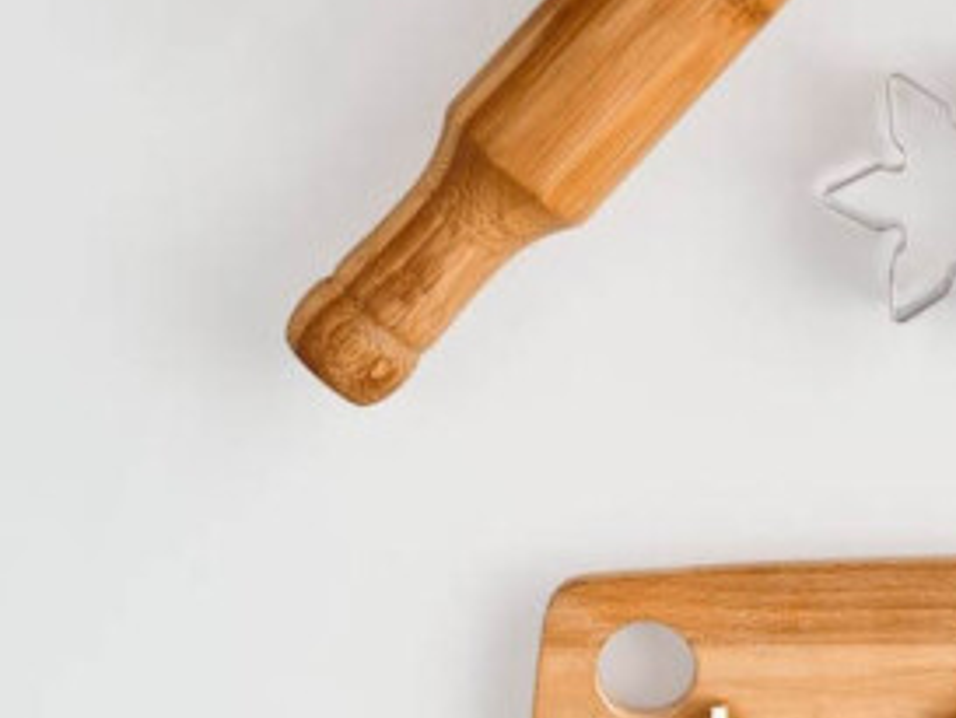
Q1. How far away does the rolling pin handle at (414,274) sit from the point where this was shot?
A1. 94.1 centimeters

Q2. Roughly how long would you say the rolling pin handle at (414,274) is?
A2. 7.6 centimeters

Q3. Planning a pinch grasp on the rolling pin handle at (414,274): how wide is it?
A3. 3.2 centimeters

